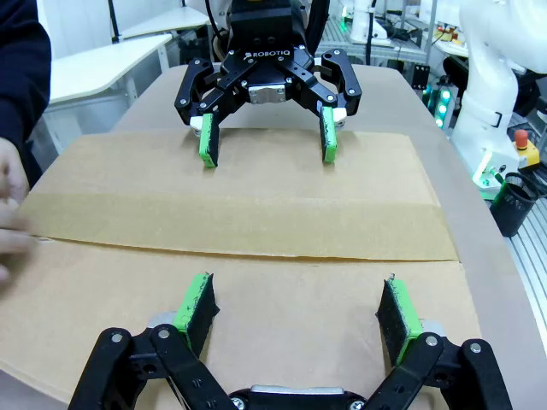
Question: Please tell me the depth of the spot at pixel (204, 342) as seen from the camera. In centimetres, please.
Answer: Looks like 12.6 centimetres.

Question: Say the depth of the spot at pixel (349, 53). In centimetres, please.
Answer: It's roughly 135.2 centimetres from the lens.

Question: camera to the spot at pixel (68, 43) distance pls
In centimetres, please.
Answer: I'd say 121.3 centimetres.

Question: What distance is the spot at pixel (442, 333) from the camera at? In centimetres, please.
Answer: It's roughly 9.7 centimetres from the lens.

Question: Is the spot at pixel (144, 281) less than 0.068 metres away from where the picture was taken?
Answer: no

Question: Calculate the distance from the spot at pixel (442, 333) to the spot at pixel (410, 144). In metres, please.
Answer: Straight line: 0.193 metres.

